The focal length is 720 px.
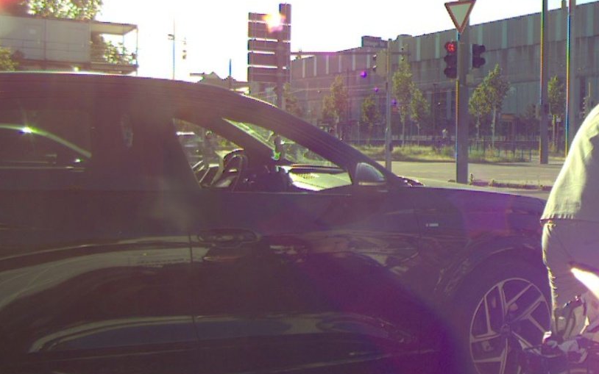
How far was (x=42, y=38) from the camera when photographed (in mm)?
47239

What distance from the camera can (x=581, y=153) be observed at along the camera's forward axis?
2.42m

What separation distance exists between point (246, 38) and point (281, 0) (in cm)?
240

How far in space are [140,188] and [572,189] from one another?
1911mm

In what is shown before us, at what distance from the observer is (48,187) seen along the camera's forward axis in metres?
3.12

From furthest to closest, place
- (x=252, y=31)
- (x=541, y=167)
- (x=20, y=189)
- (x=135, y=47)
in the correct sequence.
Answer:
(x=135, y=47) > (x=252, y=31) > (x=20, y=189) > (x=541, y=167)

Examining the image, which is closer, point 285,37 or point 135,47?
point 285,37

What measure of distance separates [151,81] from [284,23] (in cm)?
3080

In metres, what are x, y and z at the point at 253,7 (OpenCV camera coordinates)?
(-2.00, -7.79, 33.07)

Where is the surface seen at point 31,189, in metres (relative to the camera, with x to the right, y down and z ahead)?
(-1.03, 0.00, 3.09)

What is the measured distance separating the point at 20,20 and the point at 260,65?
20722mm

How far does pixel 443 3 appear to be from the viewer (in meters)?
15.9

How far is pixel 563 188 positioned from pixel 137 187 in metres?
1.81

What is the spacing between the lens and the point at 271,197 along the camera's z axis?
421cm

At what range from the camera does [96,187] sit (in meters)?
3.13

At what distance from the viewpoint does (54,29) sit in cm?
4772

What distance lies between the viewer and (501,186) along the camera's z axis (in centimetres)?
417

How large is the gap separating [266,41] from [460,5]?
18.5 m

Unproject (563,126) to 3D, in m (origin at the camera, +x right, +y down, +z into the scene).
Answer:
(0.94, -0.20, 2.46)

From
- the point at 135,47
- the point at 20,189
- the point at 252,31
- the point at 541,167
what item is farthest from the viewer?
the point at 135,47

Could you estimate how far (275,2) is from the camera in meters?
33.5

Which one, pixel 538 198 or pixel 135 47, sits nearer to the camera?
pixel 538 198

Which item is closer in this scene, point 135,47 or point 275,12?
point 275,12
